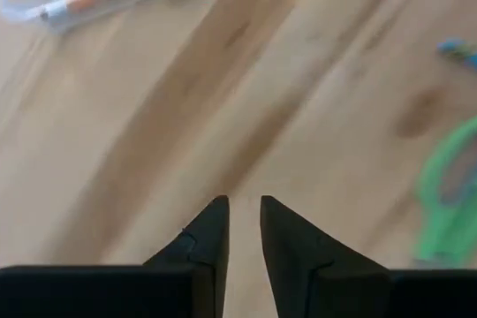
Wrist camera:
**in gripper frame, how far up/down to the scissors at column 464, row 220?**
down: 40 millimetres

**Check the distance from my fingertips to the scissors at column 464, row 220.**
159 millimetres

